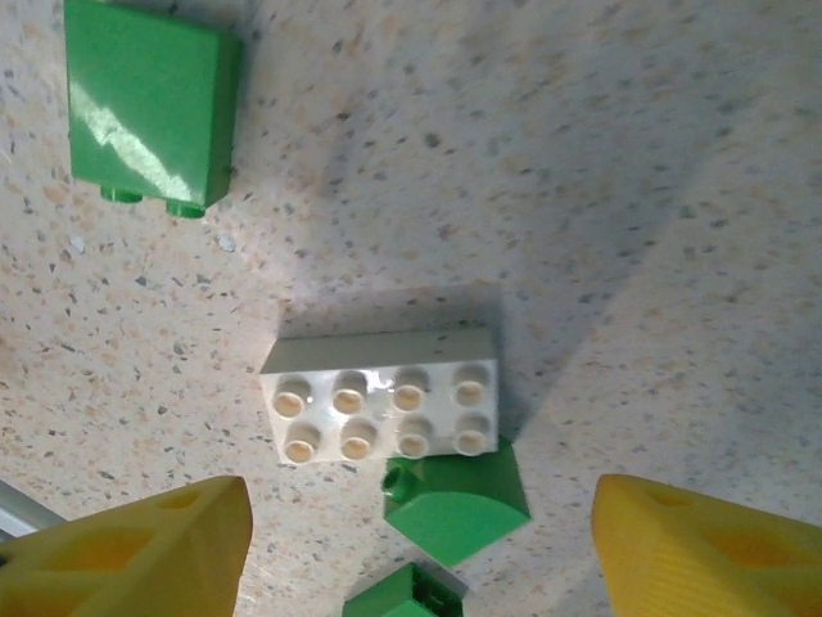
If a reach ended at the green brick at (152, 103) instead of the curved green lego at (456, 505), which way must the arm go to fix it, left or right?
right
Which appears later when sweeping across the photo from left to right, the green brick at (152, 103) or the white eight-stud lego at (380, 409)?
the white eight-stud lego
